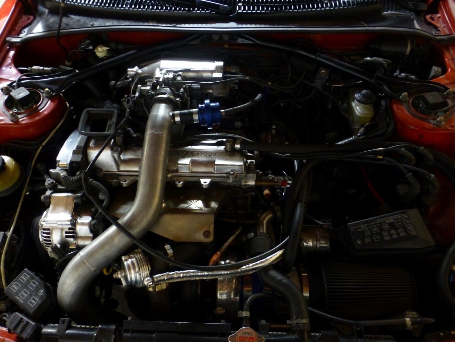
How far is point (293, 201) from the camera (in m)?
0.714
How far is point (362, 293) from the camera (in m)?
0.719
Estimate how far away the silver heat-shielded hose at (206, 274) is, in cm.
73.3
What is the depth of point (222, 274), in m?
0.711
